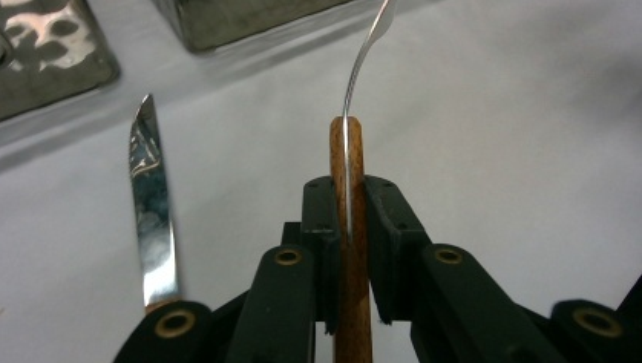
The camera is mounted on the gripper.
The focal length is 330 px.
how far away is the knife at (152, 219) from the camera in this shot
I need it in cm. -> The knife at (152, 219) sits about 14.8 cm away.
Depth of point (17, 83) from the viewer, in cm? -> Roughly 14.3 cm from the viewpoint.
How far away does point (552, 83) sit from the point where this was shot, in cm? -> Point (552, 83) sits about 24.0 cm away.
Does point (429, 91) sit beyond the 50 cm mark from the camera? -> No
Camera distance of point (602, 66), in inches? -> 10.2 in or so.
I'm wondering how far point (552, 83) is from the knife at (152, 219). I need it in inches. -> My estimate is 10.8 in.
